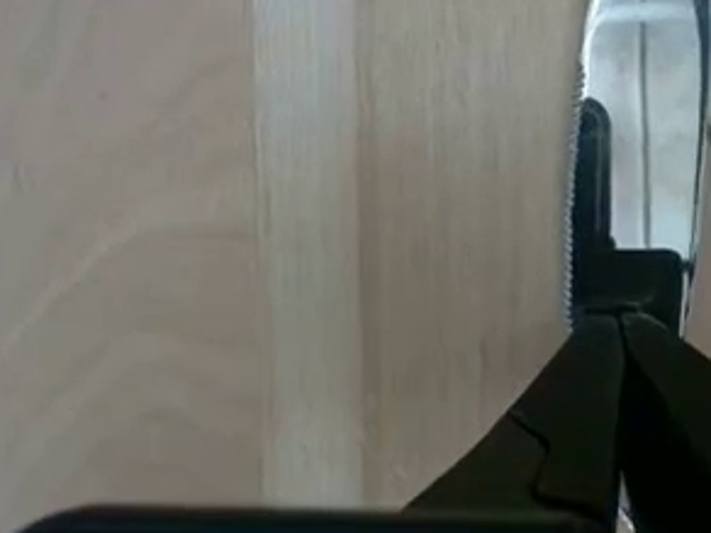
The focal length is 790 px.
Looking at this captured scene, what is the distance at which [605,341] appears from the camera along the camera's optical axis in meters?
0.090

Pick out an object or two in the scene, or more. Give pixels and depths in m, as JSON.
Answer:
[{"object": "metal knife blade", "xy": [656, 20], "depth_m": 0.088}]

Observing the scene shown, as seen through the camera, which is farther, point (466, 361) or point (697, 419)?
point (466, 361)

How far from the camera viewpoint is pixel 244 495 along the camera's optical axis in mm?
103

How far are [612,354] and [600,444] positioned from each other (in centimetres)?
2.2

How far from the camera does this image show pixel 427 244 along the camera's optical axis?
0.096 metres

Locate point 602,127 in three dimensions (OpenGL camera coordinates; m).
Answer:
(0.030, 0.017, -0.090)

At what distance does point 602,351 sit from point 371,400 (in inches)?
1.15

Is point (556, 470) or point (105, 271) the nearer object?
point (556, 470)

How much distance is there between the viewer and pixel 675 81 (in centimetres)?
8.9

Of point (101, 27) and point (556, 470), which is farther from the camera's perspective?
point (101, 27)

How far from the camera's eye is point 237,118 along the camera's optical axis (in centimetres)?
9.8

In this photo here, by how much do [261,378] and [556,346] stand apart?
36mm

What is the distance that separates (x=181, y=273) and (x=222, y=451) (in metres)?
0.022

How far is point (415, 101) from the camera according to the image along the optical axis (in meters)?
0.095

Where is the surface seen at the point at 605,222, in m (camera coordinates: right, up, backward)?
(0.030, 0.005, -0.092)

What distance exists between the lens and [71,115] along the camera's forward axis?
0.100 m

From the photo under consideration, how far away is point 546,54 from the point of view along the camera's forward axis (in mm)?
92
